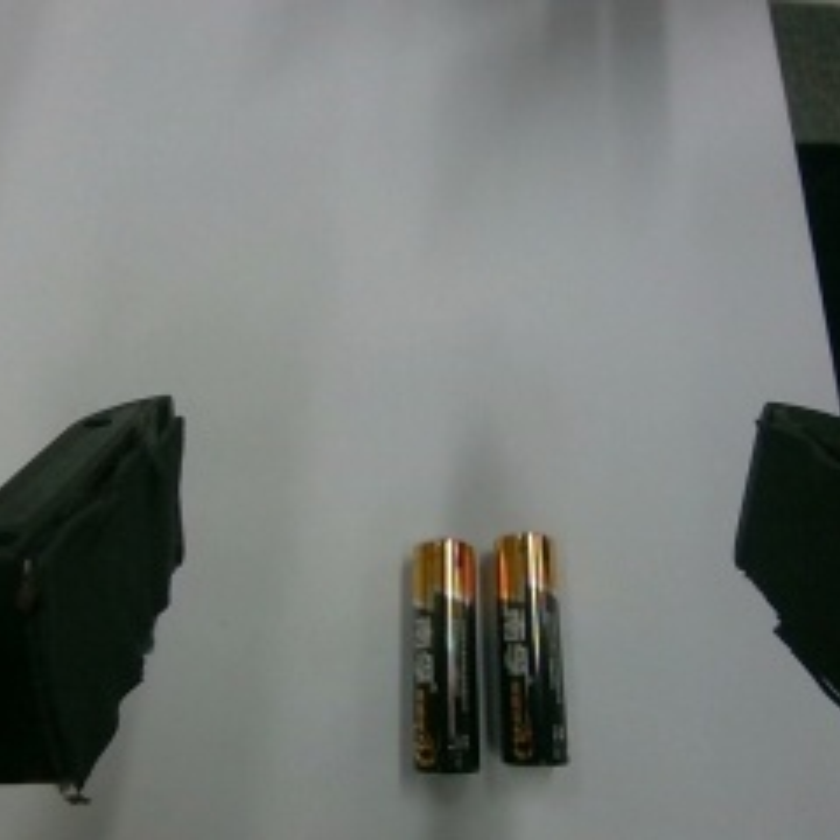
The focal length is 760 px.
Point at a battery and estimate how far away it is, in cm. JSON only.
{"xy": [446, 565], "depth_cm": 17.3}
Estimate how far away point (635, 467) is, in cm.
19.4
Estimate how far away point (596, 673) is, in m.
0.174
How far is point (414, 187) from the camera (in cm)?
22.9
